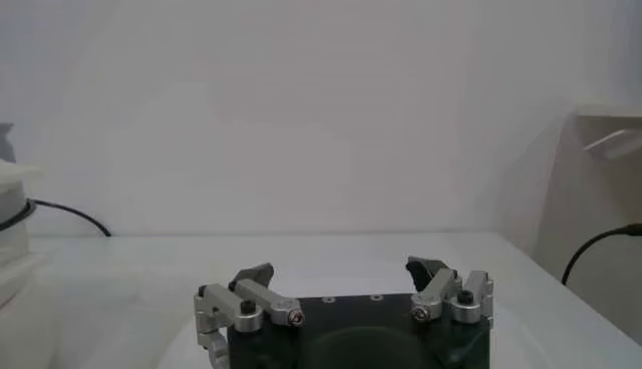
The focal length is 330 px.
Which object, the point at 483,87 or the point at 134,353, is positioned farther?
the point at 483,87

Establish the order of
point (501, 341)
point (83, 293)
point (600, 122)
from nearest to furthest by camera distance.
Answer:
point (501, 341), point (83, 293), point (600, 122)

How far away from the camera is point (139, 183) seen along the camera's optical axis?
601 mm

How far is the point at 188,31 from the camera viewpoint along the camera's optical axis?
528 millimetres

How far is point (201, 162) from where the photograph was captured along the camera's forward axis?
0.588m

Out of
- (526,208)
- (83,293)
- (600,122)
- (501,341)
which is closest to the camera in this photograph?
(501,341)

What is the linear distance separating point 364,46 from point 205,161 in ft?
1.098

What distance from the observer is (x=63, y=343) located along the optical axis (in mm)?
338

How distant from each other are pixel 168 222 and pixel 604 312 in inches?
31.10

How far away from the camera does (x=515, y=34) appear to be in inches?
20.16

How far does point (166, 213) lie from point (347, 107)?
1.266 feet

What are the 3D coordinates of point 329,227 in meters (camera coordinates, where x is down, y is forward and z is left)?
(0.067, 0.614, -0.010)

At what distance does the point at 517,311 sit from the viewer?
0.364 metres

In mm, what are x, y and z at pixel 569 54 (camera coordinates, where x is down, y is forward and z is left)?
(-215, 517, -388)

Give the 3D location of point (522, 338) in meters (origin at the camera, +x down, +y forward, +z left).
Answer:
(0.132, 0.292, -0.177)

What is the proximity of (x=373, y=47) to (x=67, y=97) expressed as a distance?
0.525m

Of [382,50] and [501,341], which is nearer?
[501,341]

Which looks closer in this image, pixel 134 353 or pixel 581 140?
pixel 134 353

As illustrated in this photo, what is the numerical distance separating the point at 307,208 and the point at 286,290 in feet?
0.676

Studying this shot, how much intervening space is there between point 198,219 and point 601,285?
0.715m

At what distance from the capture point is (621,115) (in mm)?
442

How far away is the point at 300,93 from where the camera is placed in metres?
0.549

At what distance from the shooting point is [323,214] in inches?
23.90
